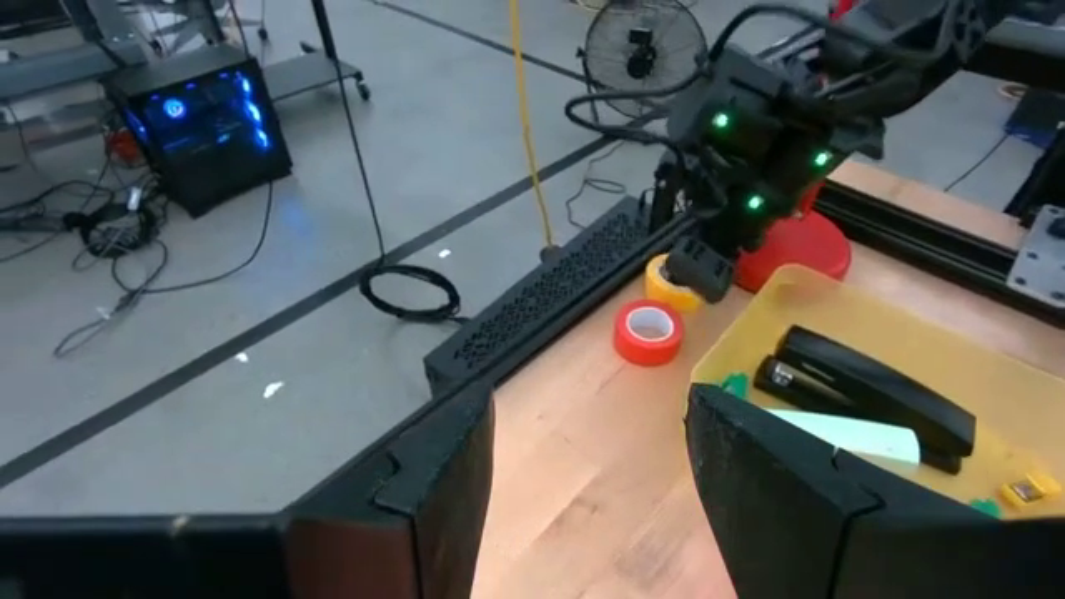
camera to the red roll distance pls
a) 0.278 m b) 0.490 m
b) 0.490 m
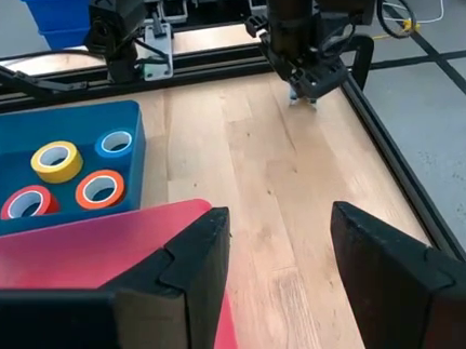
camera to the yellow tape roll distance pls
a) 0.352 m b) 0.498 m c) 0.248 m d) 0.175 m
b) 0.498 m
